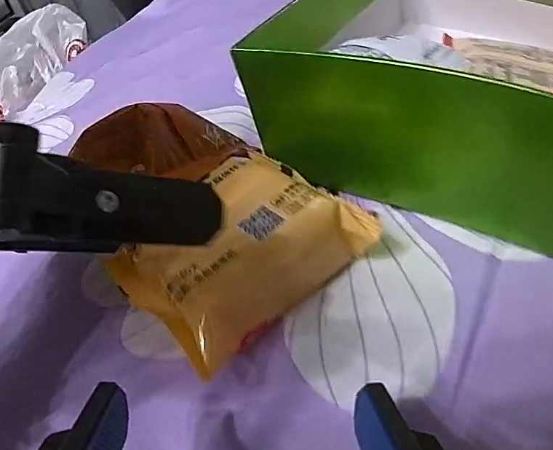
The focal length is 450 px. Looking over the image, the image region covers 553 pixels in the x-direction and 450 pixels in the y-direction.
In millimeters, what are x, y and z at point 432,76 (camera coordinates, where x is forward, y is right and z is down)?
(135, 51, -49)

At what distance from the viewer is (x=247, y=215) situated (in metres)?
0.163

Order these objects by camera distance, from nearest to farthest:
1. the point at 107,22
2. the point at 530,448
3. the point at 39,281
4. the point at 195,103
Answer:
1. the point at 530,448
2. the point at 39,281
3. the point at 195,103
4. the point at 107,22

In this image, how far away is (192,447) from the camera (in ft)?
0.430

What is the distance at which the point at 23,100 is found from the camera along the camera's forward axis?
2.138 ft

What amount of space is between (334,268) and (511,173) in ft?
0.248

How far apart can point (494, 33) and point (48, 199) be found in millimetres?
319

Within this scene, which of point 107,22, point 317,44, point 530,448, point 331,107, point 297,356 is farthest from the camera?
point 107,22

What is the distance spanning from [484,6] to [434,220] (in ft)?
0.650

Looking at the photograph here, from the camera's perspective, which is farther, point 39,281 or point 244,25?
point 244,25

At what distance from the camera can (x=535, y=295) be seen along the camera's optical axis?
0.482ft

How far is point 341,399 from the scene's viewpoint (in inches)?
5.35

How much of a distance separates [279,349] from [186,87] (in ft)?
0.703

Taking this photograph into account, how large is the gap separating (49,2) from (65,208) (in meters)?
2.209

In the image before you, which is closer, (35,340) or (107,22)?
(35,340)

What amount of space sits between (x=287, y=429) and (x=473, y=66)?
0.226 meters

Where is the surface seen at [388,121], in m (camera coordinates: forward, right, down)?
(0.160, 0.042, -0.039)

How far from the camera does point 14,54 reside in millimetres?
628

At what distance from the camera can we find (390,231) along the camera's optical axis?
18.4 centimetres

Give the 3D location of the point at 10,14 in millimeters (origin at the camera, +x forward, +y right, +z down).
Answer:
(1828, -1335, -1143)

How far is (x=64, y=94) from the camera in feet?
1.151

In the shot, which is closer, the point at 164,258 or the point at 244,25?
the point at 164,258

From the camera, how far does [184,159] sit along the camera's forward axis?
0.191 metres
